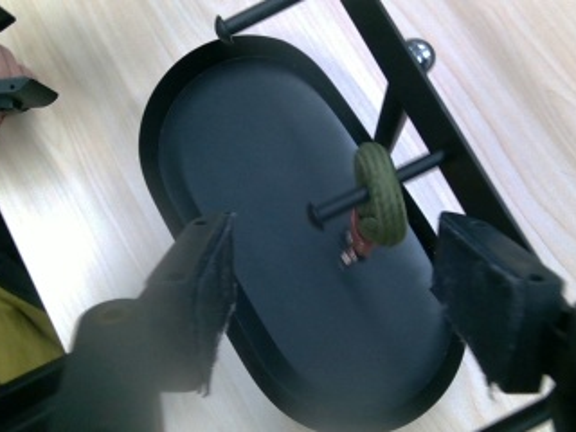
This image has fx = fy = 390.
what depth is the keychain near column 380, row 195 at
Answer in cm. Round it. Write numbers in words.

eleven centimetres

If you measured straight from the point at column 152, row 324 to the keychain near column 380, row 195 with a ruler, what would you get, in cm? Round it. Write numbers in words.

seven centimetres

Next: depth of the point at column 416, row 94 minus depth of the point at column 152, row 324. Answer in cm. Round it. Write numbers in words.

four centimetres

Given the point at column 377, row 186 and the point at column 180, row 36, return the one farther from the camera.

the point at column 180, row 36

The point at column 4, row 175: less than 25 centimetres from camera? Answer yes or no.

no

